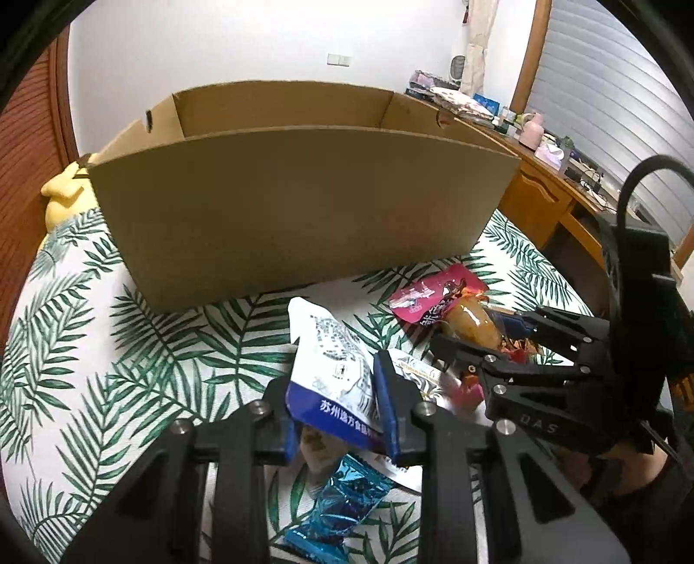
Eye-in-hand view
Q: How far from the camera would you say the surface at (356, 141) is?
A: About 12.3 cm.
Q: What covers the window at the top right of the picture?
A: Closed grey blinds
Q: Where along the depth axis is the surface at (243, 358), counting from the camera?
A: Maybe 15.8 cm.
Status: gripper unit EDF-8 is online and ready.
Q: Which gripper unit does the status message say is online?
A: Unit EDF-8
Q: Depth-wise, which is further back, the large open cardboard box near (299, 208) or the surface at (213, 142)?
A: It's the large open cardboard box near (299, 208).
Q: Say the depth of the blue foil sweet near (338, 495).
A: I'd say 10.0 cm.
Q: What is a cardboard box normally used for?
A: It is used for packing, storing or carrying things.
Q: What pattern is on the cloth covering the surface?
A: It has green leaf fronds printed on a white background.
